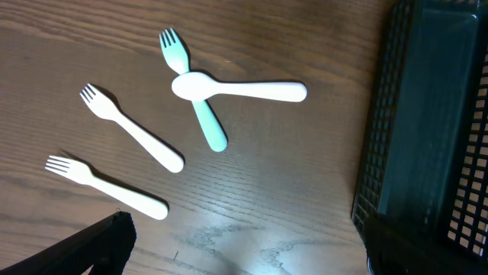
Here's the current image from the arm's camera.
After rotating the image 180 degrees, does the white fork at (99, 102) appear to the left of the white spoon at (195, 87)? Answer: No.
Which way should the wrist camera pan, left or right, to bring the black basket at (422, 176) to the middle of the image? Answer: Right.
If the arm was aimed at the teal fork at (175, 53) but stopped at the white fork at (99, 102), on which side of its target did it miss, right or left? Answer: Left.
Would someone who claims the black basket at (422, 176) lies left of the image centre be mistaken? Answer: Yes.
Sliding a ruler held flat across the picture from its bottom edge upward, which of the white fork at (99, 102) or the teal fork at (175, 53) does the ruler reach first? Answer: The white fork.
